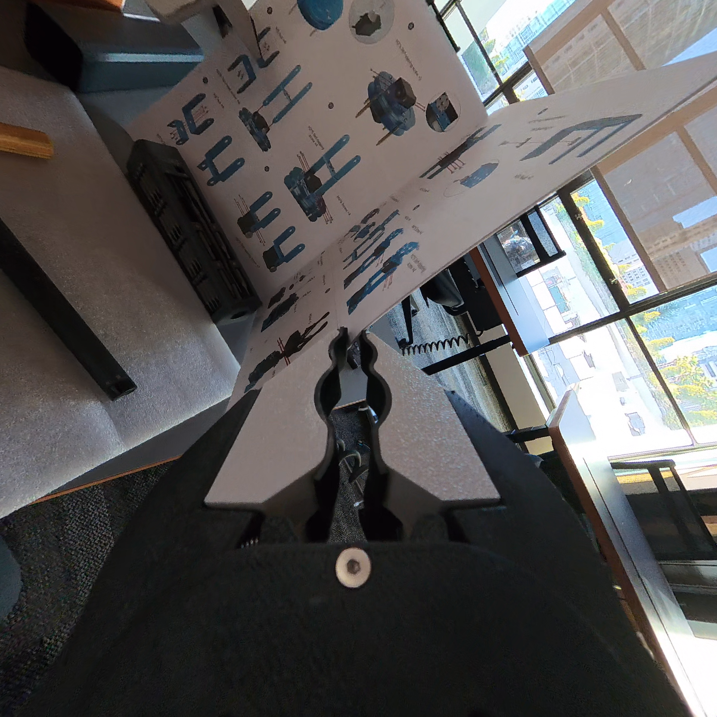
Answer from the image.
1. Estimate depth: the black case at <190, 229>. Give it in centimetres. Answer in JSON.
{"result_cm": 26.8}
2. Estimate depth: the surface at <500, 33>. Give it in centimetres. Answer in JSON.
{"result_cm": 295.5}
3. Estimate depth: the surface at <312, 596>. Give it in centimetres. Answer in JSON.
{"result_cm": 4.7}
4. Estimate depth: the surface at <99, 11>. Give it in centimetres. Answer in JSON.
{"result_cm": 27.9}
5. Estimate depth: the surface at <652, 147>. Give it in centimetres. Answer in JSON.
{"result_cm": 236.9}
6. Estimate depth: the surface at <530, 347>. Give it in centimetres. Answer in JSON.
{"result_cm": 111.3}
